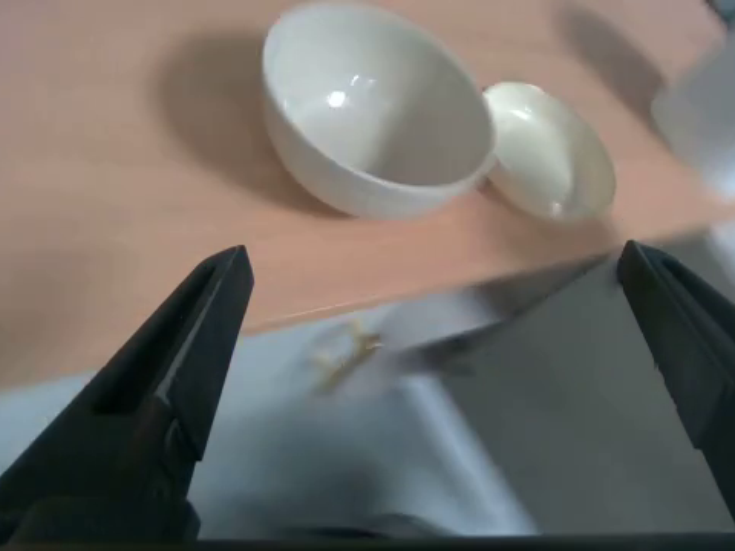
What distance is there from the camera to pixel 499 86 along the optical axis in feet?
1.351

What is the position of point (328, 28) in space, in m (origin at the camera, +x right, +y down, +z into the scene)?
(-0.022, -0.144, 0.295)

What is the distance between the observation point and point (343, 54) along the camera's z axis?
31.0cm

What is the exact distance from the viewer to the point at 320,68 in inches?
12.11

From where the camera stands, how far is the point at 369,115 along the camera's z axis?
331 mm

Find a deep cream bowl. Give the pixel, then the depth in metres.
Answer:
(377,110), 0.331 metres

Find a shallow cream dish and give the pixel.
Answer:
(548, 150)

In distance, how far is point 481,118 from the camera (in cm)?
29.9

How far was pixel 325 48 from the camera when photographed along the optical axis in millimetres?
303

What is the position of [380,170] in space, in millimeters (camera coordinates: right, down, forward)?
(9, -67, 323)

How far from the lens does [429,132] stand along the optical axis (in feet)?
1.059

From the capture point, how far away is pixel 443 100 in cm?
31.8
